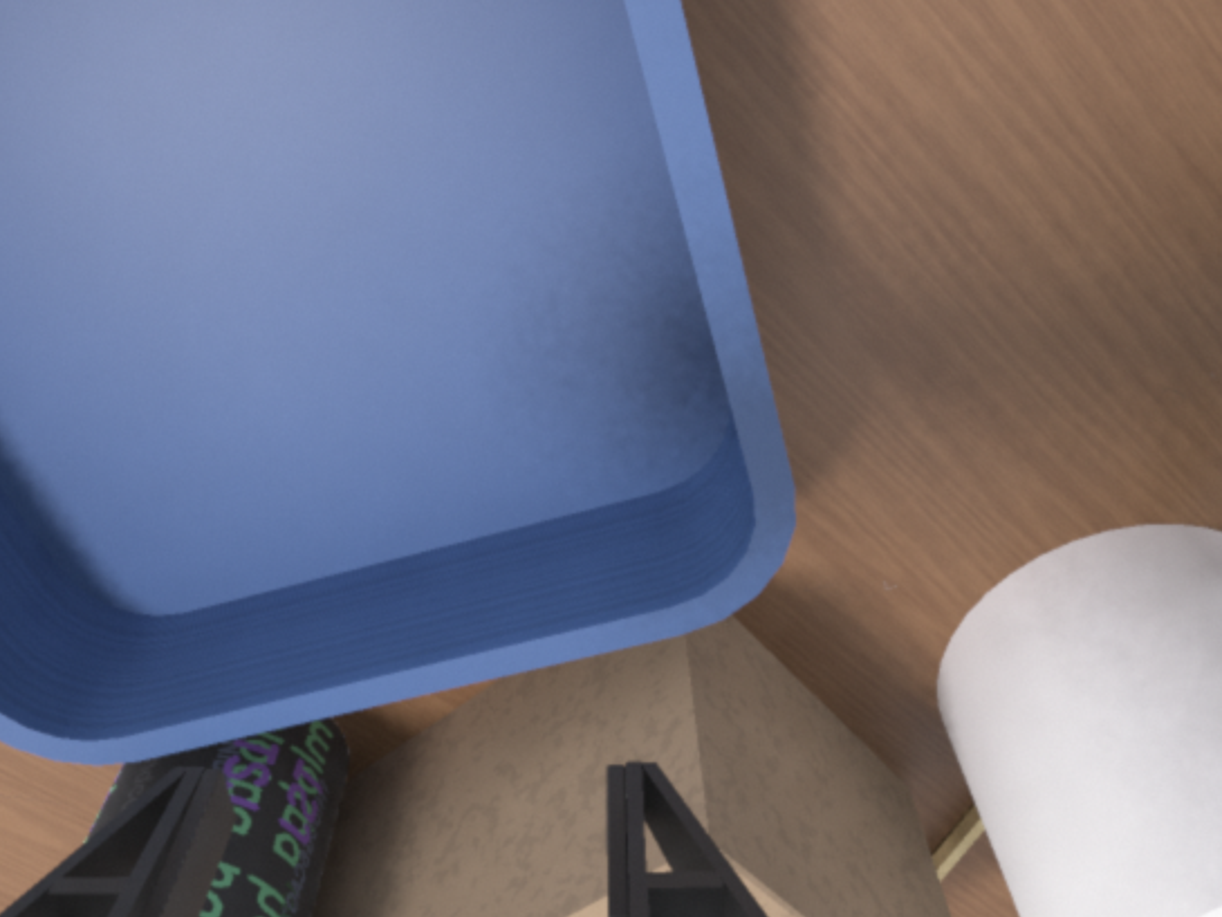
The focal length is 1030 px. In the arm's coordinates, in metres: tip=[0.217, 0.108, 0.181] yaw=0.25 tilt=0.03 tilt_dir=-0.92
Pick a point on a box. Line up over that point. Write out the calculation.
Box: at (519, 850)
Spot straight below the gripper: (495, 356)
Offset right in the picture ≈ 0.002 m
Offset up in the picture ≈ -0.084 m
Picture right, in the arm's axes = (cos(yaw), sin(yaw)) = (cos(0.25), sin(0.25)) = (0.969, 0.247)
Picture up, in the arm's axes = (-sin(yaw), cos(yaw)) = (-0.247, 0.969)
Move = offset right · picture right + offset up · picture up = 0.002 · (0.969, 0.247) + (-0.084) · (-0.247, 0.969) = (0.023, -0.081) m
Goal = tip + move = (0.217, 0.108) + (0.023, -0.081) = (0.240, 0.027) m
Distance to move = √(0.023² + (-0.081)²) = 0.084 m
Already lined up (within 0.02 m)? 0.084 ≥ 0.02, so no
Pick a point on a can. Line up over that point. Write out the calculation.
Can: at (254, 871)
Spot straight below the gripper: (495, 356)
Offset right in the picture ≈ -0.054 m
Offset up in the picture ≈ -0.094 m
Picture right, in the arm's axes = (cos(yaw), sin(yaw)) = (cos(0.25), sin(0.25)) = (0.969, 0.247)
Picture up, in the arm's axes = (-sin(yaw), cos(yaw)) = (-0.247, 0.969)
Move = offset right · picture right + offset up · picture up = -0.054 · (0.969, 0.247) + (-0.094) · (-0.247, 0.969) = (-0.029, -0.104) m
Goal = tip + move = (0.217, 0.108) + (-0.029, -0.104) = (0.188, 0.004) m
Distance to move = √((-0.029)² + (-0.104)²) = 0.108 m
Already lined up (within 0.02 m)? 0.108 ≥ 0.02, so no
